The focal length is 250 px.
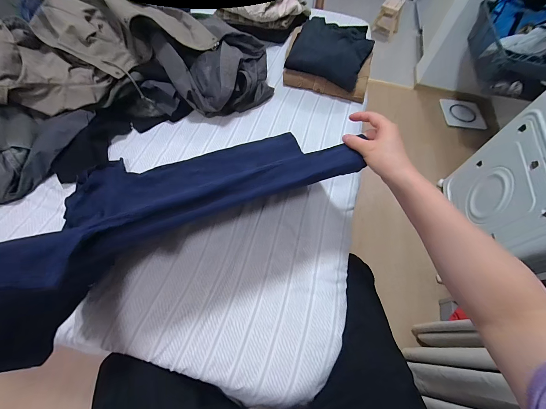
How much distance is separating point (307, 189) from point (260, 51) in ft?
1.669

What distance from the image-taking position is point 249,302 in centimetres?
51.1

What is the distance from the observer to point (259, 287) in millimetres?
528

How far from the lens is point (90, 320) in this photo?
49.0cm

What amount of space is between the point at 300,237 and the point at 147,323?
0.365 metres

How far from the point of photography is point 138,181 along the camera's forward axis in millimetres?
635

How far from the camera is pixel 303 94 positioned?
86.0cm

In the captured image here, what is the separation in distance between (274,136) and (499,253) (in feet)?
1.904

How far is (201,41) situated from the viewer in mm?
795

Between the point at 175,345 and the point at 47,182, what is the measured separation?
0.519 meters

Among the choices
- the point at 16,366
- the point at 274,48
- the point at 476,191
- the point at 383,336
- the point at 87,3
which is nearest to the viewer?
the point at 16,366

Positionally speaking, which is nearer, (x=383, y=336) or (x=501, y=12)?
(x=383, y=336)

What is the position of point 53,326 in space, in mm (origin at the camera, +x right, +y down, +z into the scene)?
(-351, 195, 396)

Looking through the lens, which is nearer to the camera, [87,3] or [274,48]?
[87,3]

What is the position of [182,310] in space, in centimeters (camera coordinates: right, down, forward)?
(-18.2, 21.4, 50.1)

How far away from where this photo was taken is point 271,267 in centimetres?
55.1

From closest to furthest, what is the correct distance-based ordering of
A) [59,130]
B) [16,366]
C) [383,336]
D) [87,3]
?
[16,366], [383,336], [59,130], [87,3]

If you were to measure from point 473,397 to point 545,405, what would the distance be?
64.0cm

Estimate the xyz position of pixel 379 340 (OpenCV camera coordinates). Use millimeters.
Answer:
(217, 276, 503)

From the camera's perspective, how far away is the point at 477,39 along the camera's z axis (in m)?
1.511

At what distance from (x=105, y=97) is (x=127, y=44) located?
16.7 cm

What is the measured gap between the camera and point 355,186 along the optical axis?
0.678 m

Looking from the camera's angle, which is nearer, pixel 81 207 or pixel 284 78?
pixel 81 207
